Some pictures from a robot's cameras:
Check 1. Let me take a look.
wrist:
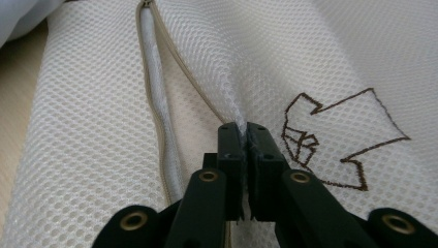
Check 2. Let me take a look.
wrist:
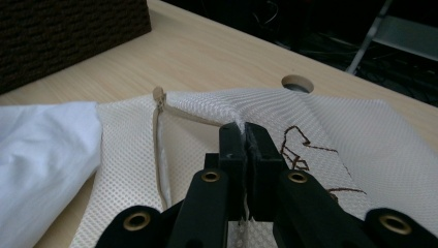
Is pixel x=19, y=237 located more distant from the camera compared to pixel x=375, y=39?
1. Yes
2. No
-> 2. No
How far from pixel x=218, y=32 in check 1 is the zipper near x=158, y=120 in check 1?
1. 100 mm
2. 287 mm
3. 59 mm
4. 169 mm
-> 3. 59 mm
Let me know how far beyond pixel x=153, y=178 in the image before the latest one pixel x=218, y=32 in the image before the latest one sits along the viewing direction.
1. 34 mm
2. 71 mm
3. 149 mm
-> 1. 34 mm
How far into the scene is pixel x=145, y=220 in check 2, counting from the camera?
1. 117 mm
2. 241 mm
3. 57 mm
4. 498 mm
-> 3. 57 mm
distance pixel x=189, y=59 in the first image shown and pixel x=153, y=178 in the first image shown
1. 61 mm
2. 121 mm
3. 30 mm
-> 1. 61 mm
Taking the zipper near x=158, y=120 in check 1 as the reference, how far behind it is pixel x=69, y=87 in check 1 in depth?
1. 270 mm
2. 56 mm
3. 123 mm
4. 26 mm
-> 4. 26 mm
